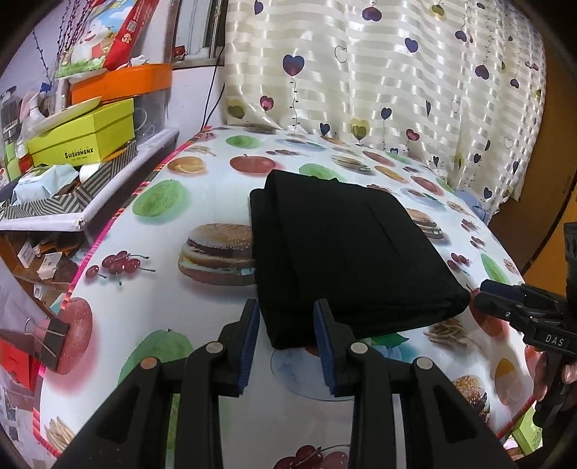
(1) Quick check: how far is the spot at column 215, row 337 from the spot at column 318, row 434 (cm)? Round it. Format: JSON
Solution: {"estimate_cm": 10}
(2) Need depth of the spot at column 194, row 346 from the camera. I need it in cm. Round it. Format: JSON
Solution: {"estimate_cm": 14}
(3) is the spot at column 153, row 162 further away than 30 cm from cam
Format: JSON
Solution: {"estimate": true}
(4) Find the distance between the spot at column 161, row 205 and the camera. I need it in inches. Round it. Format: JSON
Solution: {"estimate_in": 10}
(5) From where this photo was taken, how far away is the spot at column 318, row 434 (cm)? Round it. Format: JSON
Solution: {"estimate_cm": 11}
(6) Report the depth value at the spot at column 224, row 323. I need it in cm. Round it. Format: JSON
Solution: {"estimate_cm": 16}
